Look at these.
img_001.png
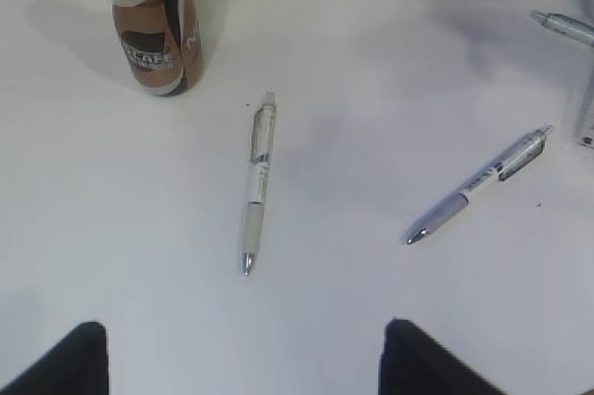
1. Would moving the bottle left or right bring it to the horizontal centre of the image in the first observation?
right
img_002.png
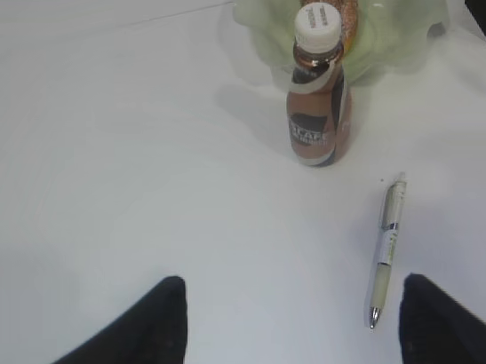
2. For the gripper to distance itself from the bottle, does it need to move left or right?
left
